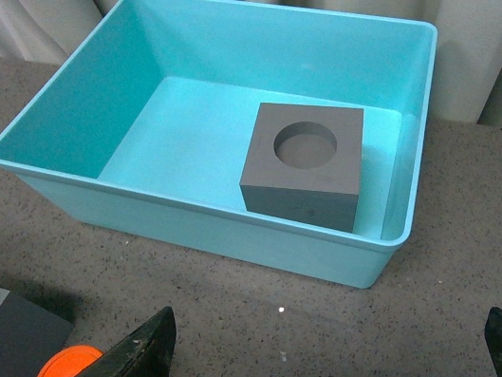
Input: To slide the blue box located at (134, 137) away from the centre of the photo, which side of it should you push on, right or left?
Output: right
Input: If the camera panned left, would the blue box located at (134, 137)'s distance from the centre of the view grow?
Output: no
